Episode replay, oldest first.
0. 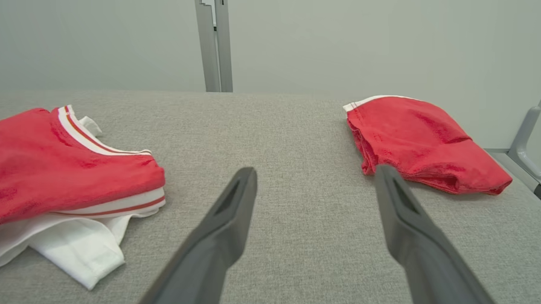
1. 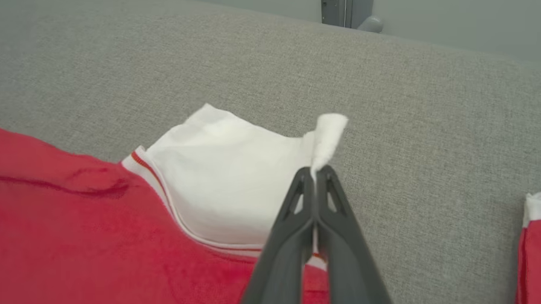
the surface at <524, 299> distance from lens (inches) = 5.5
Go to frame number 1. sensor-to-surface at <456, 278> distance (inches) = 6.6
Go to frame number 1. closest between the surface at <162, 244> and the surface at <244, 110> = surface at <162, 244>
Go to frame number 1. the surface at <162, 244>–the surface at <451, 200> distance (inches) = 7.8
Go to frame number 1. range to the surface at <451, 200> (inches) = 7.6
